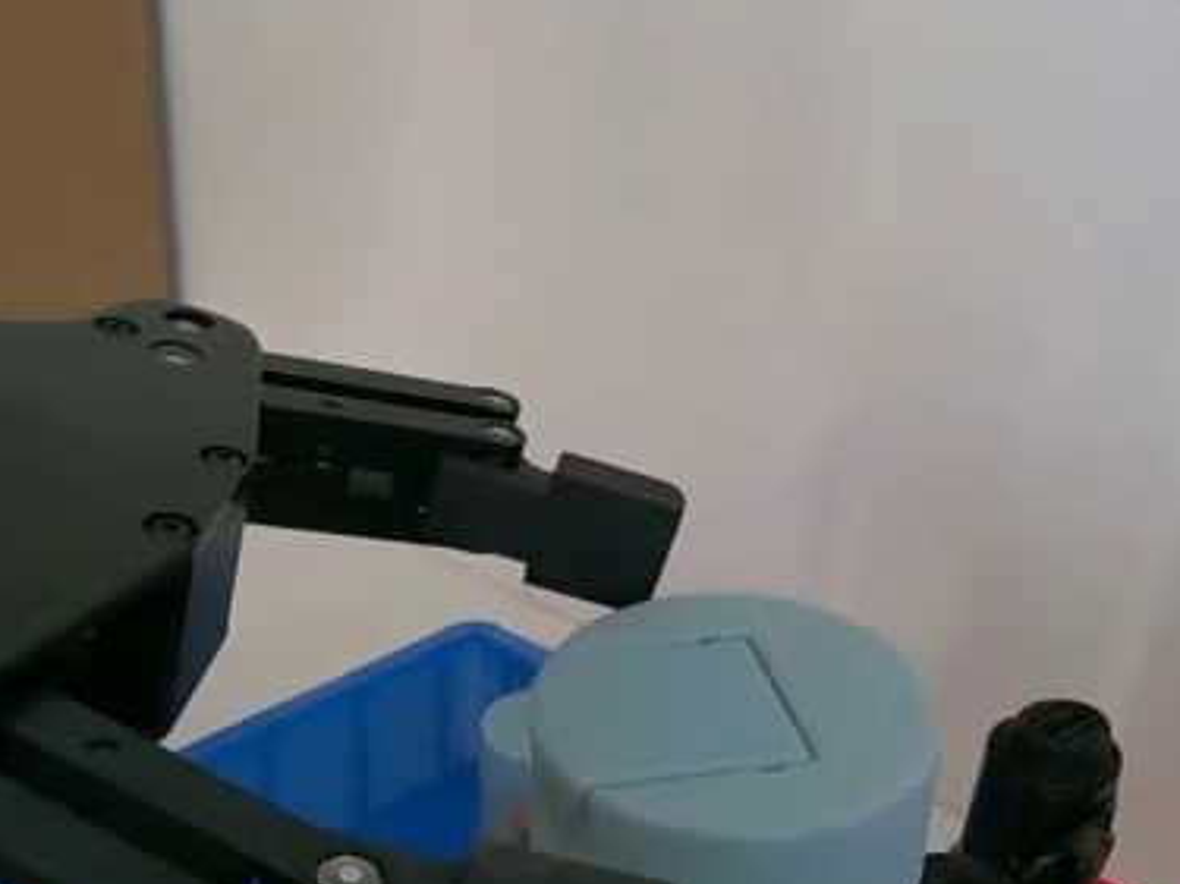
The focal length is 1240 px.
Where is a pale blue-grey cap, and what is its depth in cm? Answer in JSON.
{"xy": [734, 750], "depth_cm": 11.4}
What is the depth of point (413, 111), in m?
0.640
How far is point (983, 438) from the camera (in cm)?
51.7
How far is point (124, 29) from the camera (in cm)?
71.0
